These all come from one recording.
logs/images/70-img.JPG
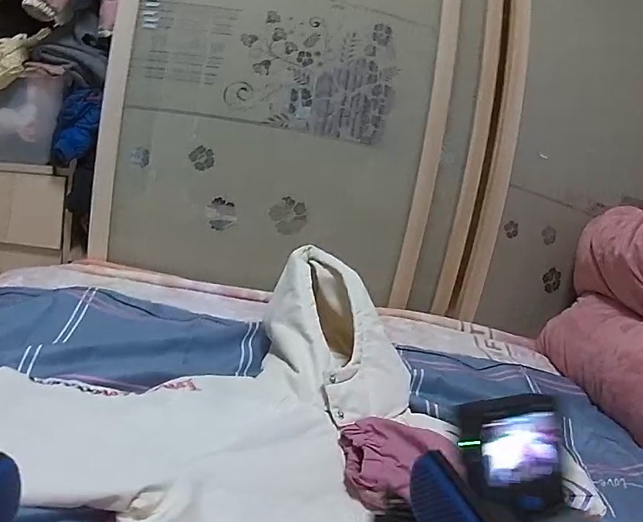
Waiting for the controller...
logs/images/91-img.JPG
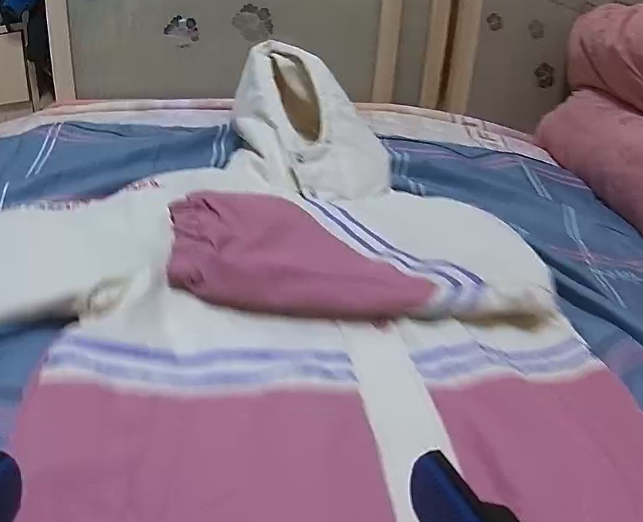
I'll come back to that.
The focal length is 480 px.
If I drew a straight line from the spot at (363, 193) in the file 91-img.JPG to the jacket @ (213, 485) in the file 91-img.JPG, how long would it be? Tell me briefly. About 44.0 centimeters apart.
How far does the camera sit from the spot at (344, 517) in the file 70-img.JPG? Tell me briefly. I'd estimate 42.2 centimeters.
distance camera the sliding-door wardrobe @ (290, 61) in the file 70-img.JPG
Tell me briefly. Roughly 105.4 centimeters from the viewpoint.
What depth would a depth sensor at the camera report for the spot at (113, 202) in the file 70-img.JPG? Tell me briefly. It's about 104.6 centimeters away.
